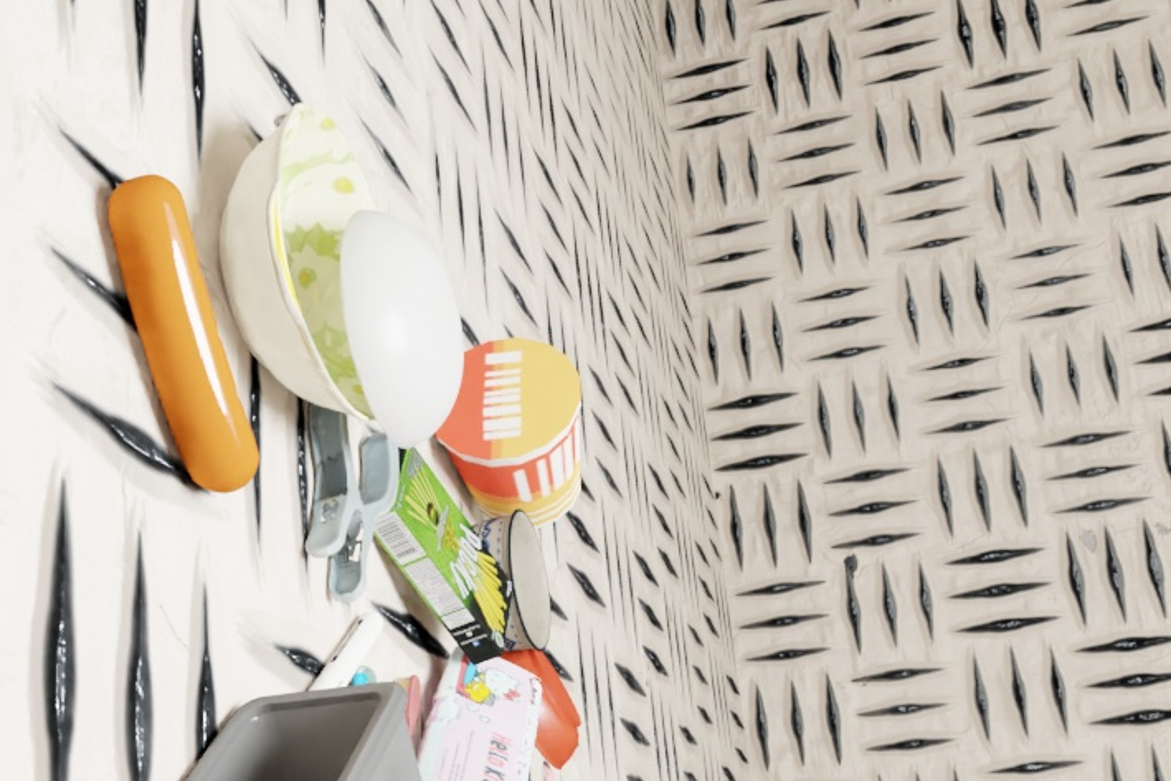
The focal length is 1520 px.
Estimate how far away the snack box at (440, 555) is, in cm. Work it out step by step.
Opposite edges: (396, 489), (504, 649)
Real span ≈ 13.9 cm
Span in pixels = sqrt((504 - 396)^2 + (649 - 489)^2) = 193 px
Distance = focal length * real span / span in pixels = 1520 * 13.9 / 193 = 109.5 cm
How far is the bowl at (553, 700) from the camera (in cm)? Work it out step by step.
Opposite edges: (516, 650), (563, 768)
Real span ≈ 10.6 cm
Span in pixels = sqrt((563 - 516)^2 + (768 - 650)^2) = 127 px
Distance = focal length * real span / span in pixels = 1520 * 10.6 / 127 = 126.9 cm
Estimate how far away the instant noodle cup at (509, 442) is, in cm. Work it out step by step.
Opposite edges: (511, 337), (510, 513)
Real span ≈ 14.6 cm
Span in pixels = sqrt((511 - 510)^2 + (513 - 337)^2) = 176 px
Distance = focal length * real span / span in pixels = 1520 * 14.6 / 176 = 126.1 cm
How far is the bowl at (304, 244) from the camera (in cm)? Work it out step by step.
Opposite edges: (304, 106), (304, 400)
Real span ≈ 17.7 cm
Span in pixels = 400 - 106 = 294 px
Distance = focal length * real span / span in pixels = 1520 * 17.7 / 294 = 91.5 cm
